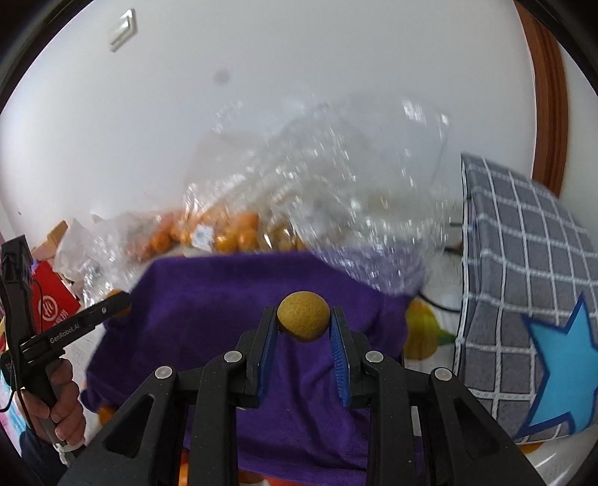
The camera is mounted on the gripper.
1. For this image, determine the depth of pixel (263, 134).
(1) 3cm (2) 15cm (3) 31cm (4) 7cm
3
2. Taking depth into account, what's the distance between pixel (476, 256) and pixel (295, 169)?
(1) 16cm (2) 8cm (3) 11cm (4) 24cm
4
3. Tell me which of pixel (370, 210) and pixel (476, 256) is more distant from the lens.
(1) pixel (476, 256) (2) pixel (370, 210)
2
